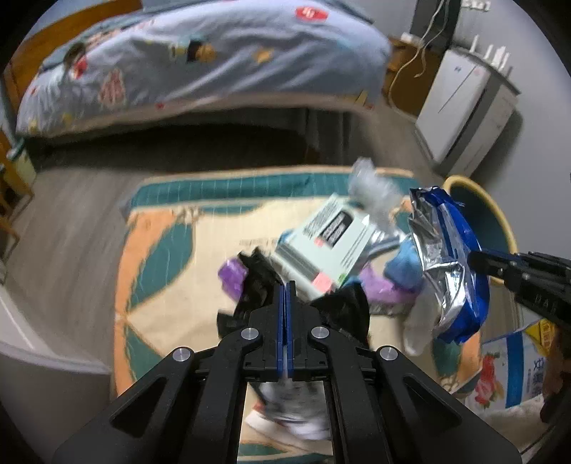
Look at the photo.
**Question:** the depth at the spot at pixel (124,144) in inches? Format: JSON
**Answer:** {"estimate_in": 28.0}

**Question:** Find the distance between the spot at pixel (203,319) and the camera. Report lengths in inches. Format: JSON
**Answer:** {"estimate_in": 8.7}

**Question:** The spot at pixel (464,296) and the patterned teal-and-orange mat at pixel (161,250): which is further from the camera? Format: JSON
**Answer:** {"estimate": "patterned teal-and-orange mat at pixel (161,250)"}

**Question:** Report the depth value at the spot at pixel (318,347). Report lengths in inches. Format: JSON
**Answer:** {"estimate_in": 2.8}

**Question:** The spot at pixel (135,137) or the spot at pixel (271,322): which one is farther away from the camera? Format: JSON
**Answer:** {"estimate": "spot at pixel (135,137)"}

